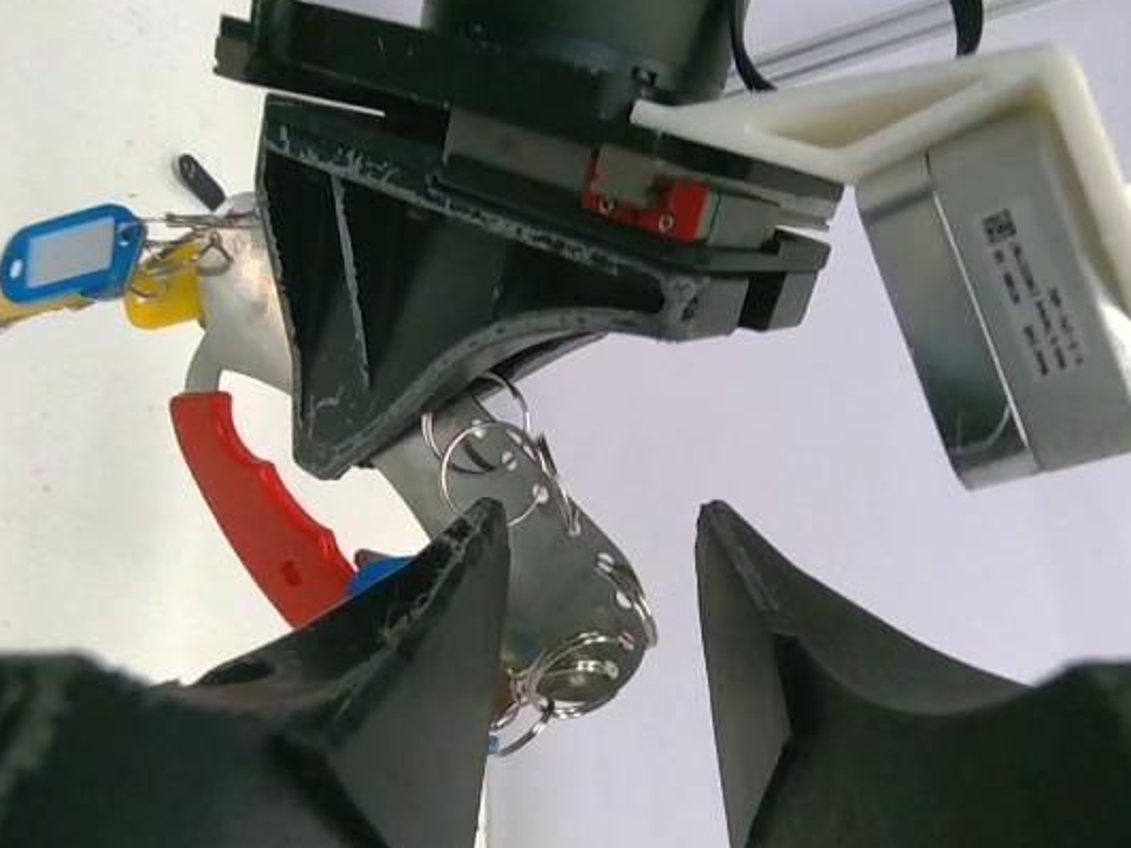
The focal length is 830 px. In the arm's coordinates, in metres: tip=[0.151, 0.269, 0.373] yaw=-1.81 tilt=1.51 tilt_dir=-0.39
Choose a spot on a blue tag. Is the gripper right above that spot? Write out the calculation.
Blue tag: pixel (77, 253)
Spot straight below the gripper: left of the image
Offset right in the image ≈ -0.034 m (measured in the arm's xy plane; from this camera angle, the point appears right of the landing spot)
Offset up in the image ≈ 0.080 m
Image right, in the arm's axes = (cos(yaw), sin(yaw)) = (cos(-1.81), sin(-1.81)) = (-0.237, -0.972)
Image up, in the arm's axes = (-sin(yaw), cos(yaw)) = (0.972, -0.237)
Move = offset right · image right + offset up · image up = -0.034 · (-0.237, -0.972) + 0.080 · (0.972, -0.237) = (0.086, 0.014) m
New position = tip + move = (0.151, 0.269) + (0.086, 0.014) = (0.237, 0.283) m
Length of the move = √(0.086² + 0.014²) = 0.087 m
Lined up (within 0.02 m)? 0.087 ≥ 0.02, so no
